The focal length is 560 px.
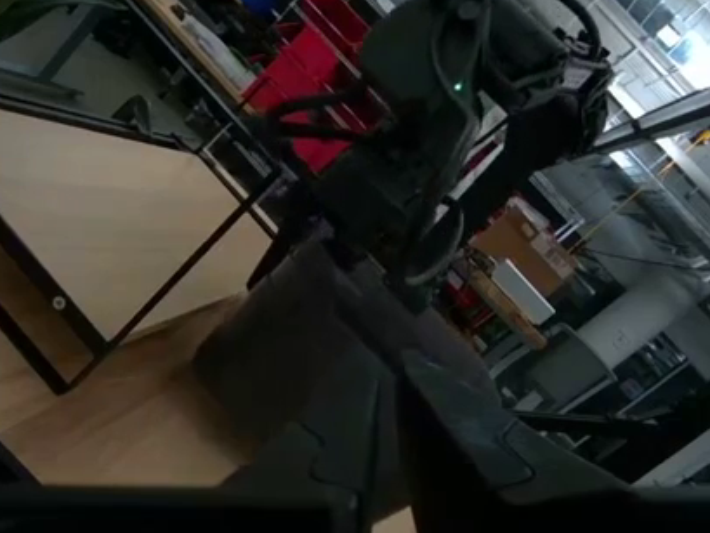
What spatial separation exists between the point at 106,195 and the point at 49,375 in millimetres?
178

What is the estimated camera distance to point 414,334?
16.42 inches

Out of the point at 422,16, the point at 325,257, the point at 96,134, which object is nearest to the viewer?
the point at 422,16

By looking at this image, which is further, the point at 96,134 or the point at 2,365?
the point at 96,134

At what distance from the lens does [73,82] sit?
344.3 centimetres

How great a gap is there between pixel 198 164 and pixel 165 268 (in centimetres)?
34.6

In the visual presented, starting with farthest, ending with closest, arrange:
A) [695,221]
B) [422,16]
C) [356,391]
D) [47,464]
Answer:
[695,221] > [422,16] > [47,464] > [356,391]

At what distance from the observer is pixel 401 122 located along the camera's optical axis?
13.67 inches

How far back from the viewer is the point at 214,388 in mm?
450

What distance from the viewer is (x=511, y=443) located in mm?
68

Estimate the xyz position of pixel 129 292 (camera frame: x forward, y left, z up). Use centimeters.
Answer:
(37.1, 15.1, -1.7)

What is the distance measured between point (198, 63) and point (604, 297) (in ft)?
10.336

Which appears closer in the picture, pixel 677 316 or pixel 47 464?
pixel 47 464

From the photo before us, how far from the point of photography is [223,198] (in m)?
0.722

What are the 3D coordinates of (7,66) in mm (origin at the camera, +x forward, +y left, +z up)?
(2878, 1809, 1039)

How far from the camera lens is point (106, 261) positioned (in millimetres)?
379

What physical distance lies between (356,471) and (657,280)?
448.5 cm

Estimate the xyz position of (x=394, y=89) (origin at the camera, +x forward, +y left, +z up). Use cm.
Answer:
(33.3, -2.3, 10.4)

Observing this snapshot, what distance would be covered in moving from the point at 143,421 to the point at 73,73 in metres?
3.718

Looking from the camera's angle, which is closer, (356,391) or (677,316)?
(356,391)

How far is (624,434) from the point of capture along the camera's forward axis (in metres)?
0.766

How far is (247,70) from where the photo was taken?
2.793m

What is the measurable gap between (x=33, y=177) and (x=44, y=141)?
6.9cm
